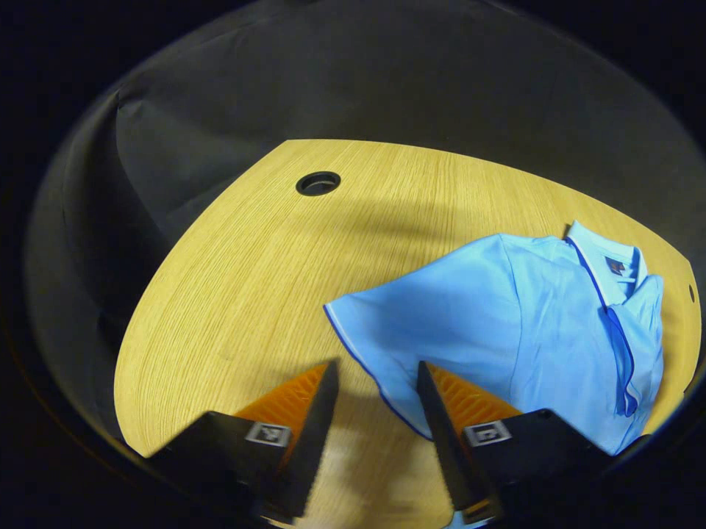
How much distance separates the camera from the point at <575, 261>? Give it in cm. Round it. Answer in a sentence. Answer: The range from the camera to the point at <575, 261> is 15 centimetres.
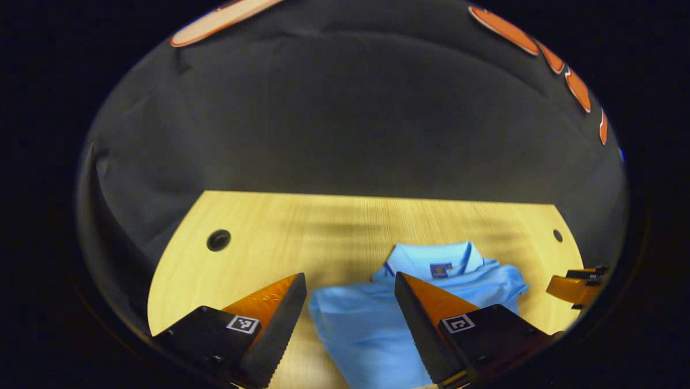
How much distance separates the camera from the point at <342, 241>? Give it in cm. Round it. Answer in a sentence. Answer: The range from the camera to the point at <342, 241> is 28 centimetres.
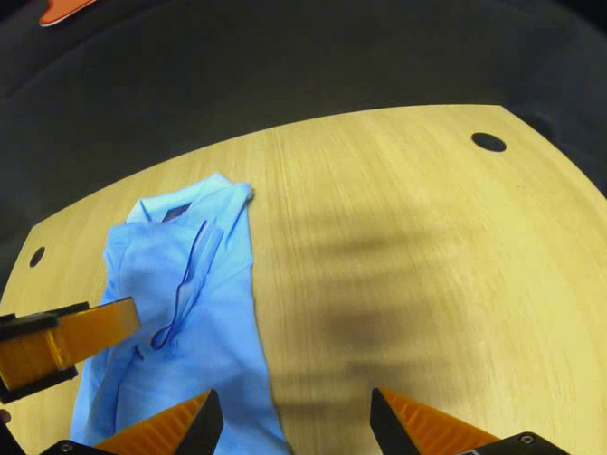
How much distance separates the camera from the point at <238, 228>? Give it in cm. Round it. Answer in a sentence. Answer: The range from the camera to the point at <238, 228> is 31 centimetres.
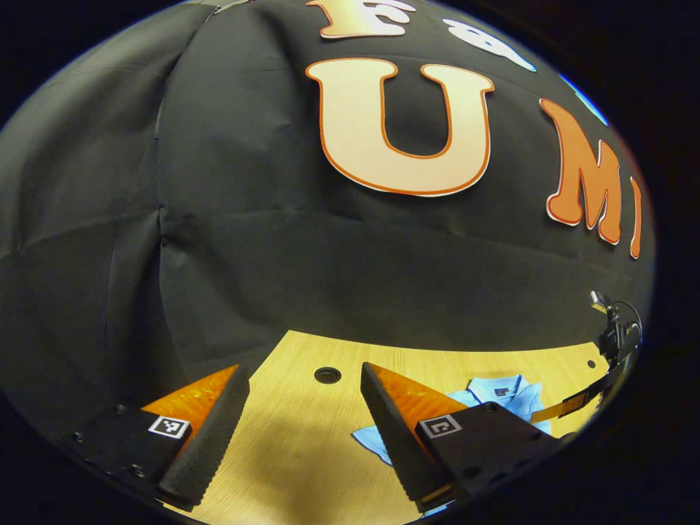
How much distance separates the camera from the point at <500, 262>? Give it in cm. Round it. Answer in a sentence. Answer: The range from the camera to the point at <500, 262> is 39 centimetres.
